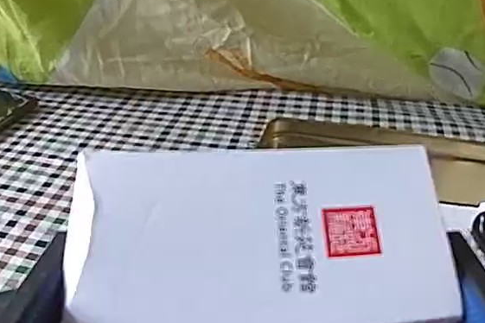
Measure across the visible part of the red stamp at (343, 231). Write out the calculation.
Real size ≈ 1.0 cm
Endpoints: (325, 233), (377, 230)
Size in pixels = sqrt((377 - 325)^2 + (233 - 230)^2) = 52 px
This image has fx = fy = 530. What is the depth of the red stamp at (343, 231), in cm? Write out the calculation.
Distance from the camera = focal length * real size / size in pixels = 530 * 1.0 / 52 = 10.2 cm
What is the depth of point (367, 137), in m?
0.325
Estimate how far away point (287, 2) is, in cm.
44.4
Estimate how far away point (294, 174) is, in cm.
10.6
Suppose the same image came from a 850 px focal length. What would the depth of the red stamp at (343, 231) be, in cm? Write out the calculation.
Distance from the camera = focal length * real size / size in pixels = 850 * 1.0 / 52 = 16.3 cm
